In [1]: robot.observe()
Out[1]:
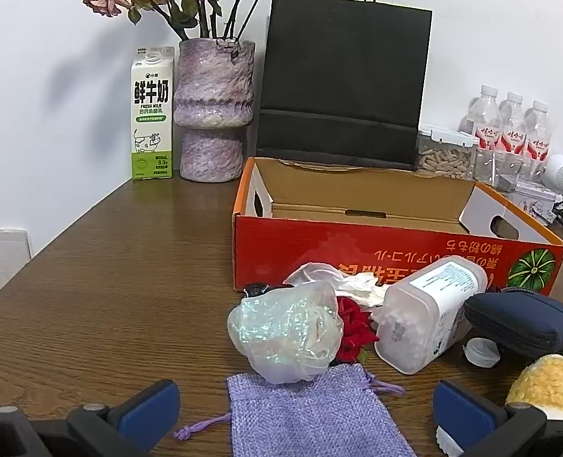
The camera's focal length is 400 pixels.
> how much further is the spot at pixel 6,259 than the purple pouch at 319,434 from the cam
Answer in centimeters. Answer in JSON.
{"result_cm": 66.5}
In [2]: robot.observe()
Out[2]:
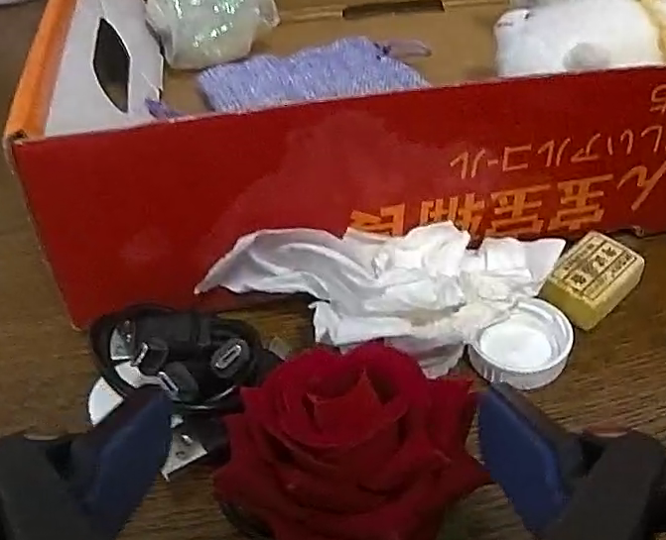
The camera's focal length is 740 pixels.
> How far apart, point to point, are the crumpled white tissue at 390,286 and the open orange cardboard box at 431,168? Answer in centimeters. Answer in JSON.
{"result_cm": 4.0}
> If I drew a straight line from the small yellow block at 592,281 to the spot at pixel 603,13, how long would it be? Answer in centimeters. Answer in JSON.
{"result_cm": 12.7}
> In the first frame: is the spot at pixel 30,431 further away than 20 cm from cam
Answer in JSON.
{"result": false}
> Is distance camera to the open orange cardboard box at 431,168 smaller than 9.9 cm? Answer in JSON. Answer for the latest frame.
{"result": false}
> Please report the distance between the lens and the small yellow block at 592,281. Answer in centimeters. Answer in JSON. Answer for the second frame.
{"result_cm": 21.8}
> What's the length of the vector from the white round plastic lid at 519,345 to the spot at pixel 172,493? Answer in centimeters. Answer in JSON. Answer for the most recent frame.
{"result_cm": 10.2}
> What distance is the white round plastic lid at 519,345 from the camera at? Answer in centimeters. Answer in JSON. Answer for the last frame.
{"result_cm": 20.3}
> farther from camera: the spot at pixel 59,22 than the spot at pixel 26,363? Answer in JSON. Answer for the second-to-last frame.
{"result": true}
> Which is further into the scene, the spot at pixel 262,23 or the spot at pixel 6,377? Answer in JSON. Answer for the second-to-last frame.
{"result": "spot at pixel 262,23"}
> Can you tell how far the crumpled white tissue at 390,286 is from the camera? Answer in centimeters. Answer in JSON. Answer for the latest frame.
{"result_cm": 18.6}
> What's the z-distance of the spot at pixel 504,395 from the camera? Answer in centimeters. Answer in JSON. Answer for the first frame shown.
{"result_cm": 23.5}
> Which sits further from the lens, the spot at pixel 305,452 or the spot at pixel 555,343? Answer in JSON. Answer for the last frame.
{"result": "spot at pixel 555,343"}
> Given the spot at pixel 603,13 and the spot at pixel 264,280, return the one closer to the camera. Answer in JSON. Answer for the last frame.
{"result": "spot at pixel 264,280"}
